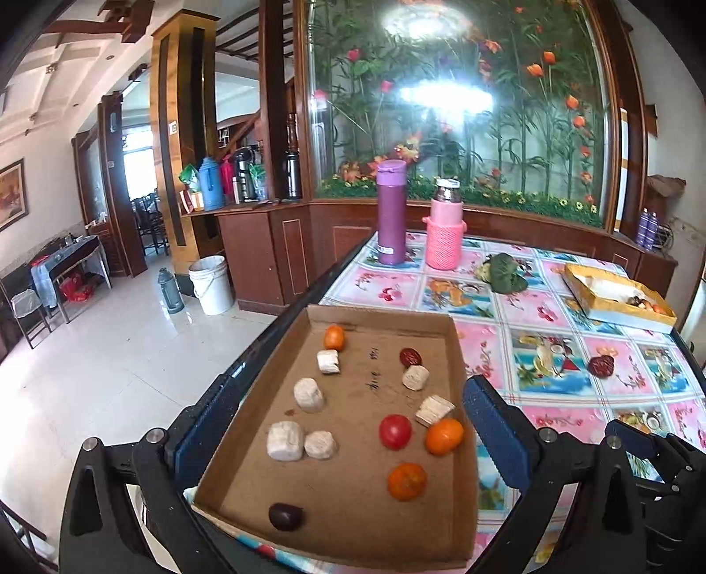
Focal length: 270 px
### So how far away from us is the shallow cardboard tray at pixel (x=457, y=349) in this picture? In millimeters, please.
298 mm.

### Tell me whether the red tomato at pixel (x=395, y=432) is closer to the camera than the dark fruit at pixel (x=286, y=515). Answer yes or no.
No.

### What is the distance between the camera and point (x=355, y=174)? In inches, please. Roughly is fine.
55 in.

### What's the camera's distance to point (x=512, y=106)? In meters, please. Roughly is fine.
0.96 m.

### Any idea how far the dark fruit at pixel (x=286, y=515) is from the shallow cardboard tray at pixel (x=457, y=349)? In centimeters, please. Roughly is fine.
25 cm.

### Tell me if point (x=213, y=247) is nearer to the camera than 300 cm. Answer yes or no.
Yes.

